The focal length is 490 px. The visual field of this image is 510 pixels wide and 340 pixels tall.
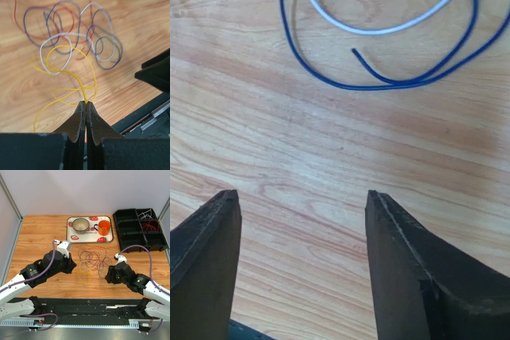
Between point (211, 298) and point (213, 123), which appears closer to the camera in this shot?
point (211, 298)

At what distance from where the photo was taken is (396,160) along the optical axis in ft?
0.712

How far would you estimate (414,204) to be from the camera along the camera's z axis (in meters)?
0.219

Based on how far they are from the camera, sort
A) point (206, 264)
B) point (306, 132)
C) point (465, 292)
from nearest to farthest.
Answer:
1. point (465, 292)
2. point (206, 264)
3. point (306, 132)

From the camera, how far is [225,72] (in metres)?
0.232

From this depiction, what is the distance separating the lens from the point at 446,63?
204 mm

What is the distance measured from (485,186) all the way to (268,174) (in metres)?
0.098

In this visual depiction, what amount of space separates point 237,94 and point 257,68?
1.7 centimetres

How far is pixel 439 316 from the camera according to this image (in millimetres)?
69

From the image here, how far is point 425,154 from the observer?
21.3 centimetres

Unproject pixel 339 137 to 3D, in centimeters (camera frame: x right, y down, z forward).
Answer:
(-0.1, -1.5, 22.2)

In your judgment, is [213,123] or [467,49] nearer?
[467,49]

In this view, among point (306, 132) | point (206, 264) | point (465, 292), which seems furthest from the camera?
point (306, 132)

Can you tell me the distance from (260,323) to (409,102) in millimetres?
135

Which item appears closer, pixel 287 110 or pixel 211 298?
pixel 211 298

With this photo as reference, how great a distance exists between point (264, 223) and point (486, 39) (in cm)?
13.1

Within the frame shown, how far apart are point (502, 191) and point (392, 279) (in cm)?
11.8

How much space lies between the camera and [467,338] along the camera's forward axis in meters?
0.057

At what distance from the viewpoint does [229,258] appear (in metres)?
0.129

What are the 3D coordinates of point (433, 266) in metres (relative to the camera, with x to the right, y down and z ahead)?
(0.016, 0.017, 0.088)

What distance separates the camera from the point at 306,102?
8.78 inches

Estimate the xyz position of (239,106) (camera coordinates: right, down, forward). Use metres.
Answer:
(-0.049, -0.031, 0.233)

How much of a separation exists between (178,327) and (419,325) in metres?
0.039
